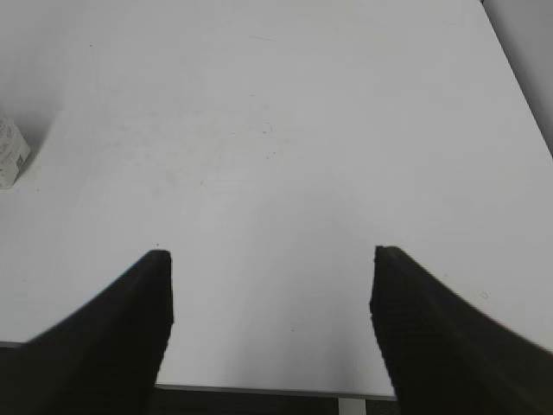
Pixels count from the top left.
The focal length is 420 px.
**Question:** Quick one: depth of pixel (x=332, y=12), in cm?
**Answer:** About 61.8 centimetres

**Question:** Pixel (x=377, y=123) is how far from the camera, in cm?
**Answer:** About 49.1 centimetres

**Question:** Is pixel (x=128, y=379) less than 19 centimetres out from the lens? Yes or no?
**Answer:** Yes

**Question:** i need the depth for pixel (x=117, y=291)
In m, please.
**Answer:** About 0.093 metres

